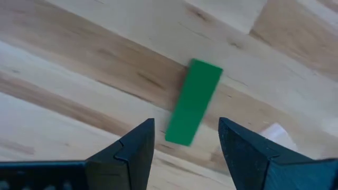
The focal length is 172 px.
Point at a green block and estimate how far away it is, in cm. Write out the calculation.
Location: (193, 102)
Edge pixels: (178, 98), (206, 108)
Size in pixels = sqrt((206 - 178)^2 + (108 - 98)^2) = 30 px
True size: about 2.7 cm
Depth = focal length * true size / size in pixels = 172 * 2.7 / 30 = 15.5 cm
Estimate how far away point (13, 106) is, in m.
0.157
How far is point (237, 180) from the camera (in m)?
0.082
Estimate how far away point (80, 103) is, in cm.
15.8
